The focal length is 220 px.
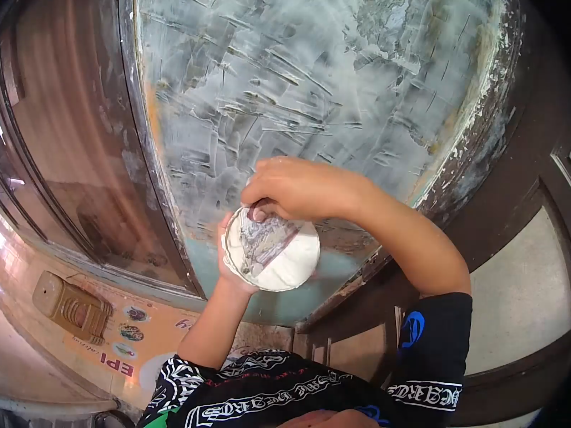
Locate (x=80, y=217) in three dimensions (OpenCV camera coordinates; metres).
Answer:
(-1.507, 0.015, 1.090)

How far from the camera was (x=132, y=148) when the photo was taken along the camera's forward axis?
1.246 ft

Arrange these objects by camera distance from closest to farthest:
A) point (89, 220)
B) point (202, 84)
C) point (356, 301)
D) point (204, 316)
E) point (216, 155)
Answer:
point (202, 84) → point (204, 316) → point (216, 155) → point (356, 301) → point (89, 220)

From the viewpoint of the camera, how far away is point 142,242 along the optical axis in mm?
1475

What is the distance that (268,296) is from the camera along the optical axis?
98.8 centimetres

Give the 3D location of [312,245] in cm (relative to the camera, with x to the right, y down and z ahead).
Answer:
(4.5, 5.1, 35.8)

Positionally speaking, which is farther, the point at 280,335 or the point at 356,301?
the point at 280,335

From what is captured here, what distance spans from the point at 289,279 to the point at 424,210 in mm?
327

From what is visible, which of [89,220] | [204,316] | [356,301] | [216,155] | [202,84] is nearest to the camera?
[202,84]

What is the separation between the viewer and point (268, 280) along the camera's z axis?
1.049 ft

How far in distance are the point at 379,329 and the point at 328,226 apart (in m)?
0.41

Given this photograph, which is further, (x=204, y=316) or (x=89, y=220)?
(x=89, y=220)

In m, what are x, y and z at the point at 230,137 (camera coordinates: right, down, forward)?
(-0.095, -0.134, 0.358)

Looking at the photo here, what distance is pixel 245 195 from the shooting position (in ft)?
0.85

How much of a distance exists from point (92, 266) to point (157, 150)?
136.5cm

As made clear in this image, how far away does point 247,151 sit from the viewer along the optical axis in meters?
0.38

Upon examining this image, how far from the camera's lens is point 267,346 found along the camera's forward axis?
4.304 feet

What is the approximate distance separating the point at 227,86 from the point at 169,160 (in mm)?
210

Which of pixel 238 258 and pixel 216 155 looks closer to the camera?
pixel 238 258

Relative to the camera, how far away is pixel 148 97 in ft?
0.94

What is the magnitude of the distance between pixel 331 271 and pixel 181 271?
2.026ft

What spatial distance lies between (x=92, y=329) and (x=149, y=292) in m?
0.57

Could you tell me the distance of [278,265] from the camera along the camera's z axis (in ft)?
1.10
